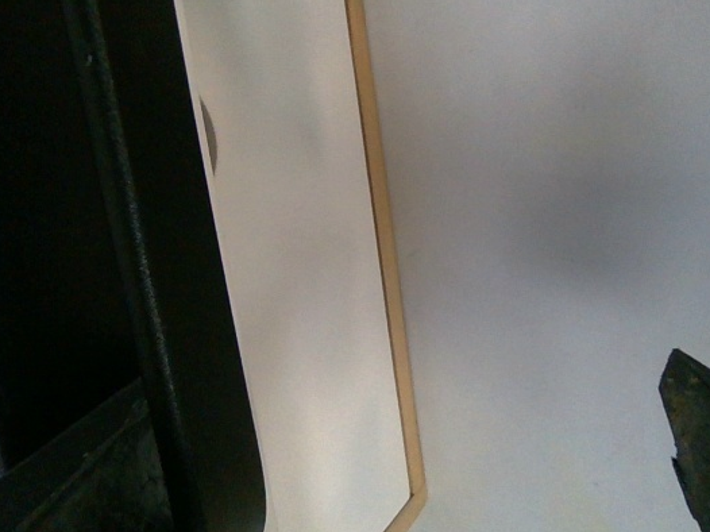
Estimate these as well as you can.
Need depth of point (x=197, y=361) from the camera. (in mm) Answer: 80 millimeters.
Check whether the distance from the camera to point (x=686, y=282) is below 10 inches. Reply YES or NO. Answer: YES
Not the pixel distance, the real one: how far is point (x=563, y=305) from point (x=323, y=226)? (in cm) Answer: Around 9.9 centimeters.
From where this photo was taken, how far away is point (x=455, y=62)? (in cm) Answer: 21.1 centimeters from the camera.
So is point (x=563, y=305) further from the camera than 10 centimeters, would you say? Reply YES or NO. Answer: YES
